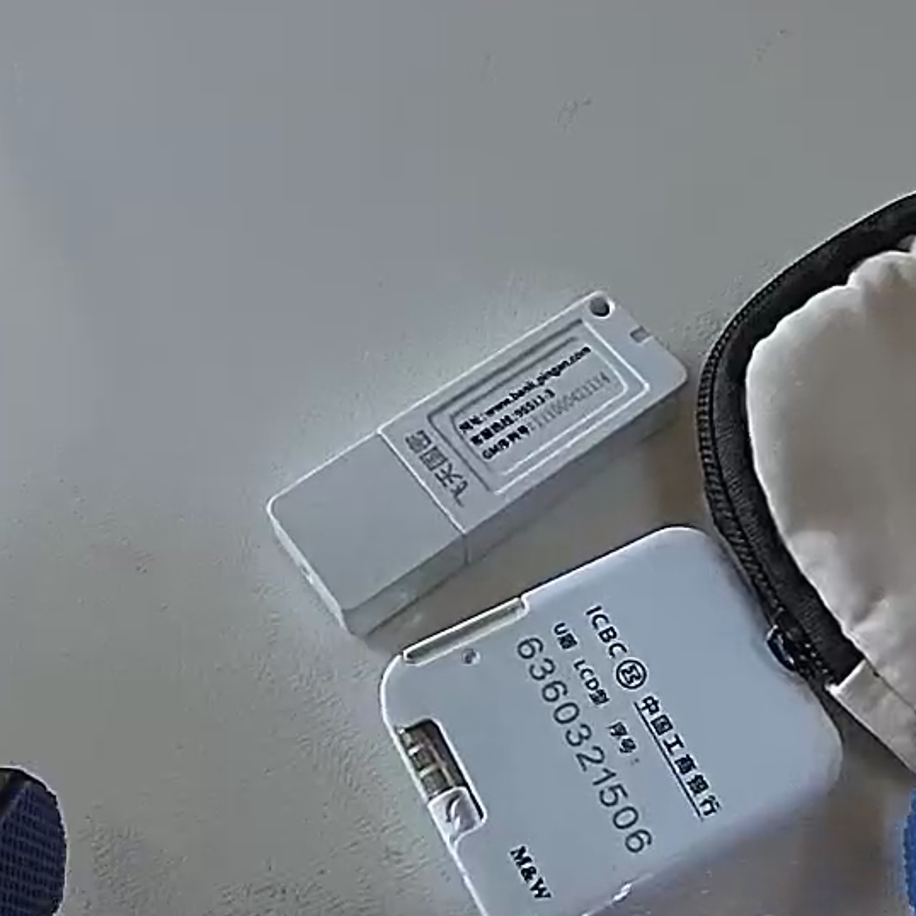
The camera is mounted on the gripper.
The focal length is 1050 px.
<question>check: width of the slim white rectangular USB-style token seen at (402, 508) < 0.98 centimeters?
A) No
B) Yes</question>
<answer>A) No</answer>
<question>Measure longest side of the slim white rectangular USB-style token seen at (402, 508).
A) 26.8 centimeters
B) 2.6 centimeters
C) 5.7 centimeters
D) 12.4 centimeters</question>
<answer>C) 5.7 centimeters</answer>
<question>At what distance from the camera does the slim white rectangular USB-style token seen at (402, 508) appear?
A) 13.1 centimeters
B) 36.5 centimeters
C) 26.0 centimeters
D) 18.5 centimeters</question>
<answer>A) 13.1 centimeters</answer>
